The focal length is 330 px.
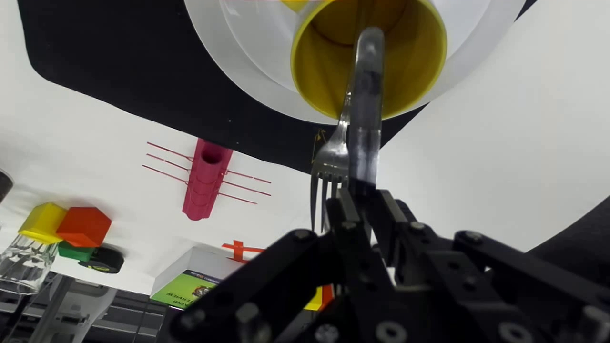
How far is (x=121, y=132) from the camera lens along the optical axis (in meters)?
0.399

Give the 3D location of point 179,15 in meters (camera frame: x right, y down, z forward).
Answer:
(-0.102, -0.132, 0.277)

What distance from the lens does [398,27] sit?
237 millimetres

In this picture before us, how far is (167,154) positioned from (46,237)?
30.2cm

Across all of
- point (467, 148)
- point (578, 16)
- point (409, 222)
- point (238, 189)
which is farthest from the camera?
point (238, 189)

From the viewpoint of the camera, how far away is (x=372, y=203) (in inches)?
6.26

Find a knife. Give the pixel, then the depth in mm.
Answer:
(367, 109), 158 mm

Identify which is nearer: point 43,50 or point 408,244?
point 408,244

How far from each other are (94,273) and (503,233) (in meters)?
0.893

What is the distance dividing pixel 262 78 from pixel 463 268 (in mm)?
240

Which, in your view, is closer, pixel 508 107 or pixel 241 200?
pixel 508 107

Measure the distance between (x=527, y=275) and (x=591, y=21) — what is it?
0.270 meters

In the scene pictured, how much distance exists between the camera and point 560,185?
1.382ft

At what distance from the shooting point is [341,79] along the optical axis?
0.760 feet

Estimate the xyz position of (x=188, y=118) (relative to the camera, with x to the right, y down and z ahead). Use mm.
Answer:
(-126, -59, 367)

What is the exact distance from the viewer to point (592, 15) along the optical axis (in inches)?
10.02

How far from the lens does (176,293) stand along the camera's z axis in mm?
742

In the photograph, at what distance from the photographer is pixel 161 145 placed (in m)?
0.413
